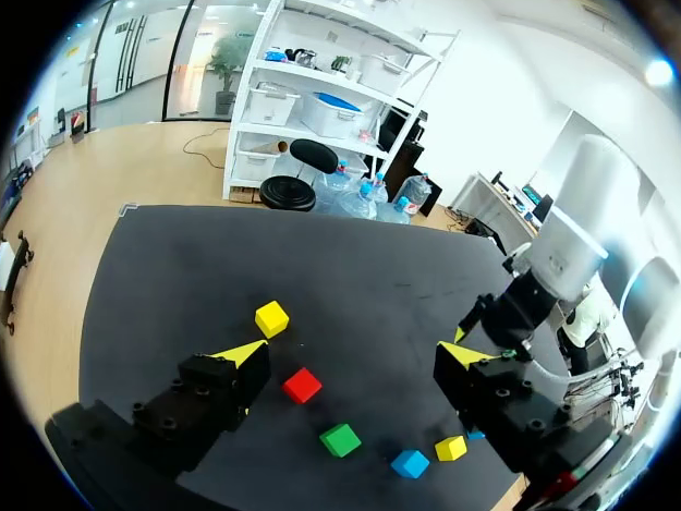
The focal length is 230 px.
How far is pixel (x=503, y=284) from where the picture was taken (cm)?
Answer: 60.2 centimetres
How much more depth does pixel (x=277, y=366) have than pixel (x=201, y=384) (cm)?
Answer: 18.4 centimetres
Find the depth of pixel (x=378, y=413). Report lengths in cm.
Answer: 24.2 centimetres
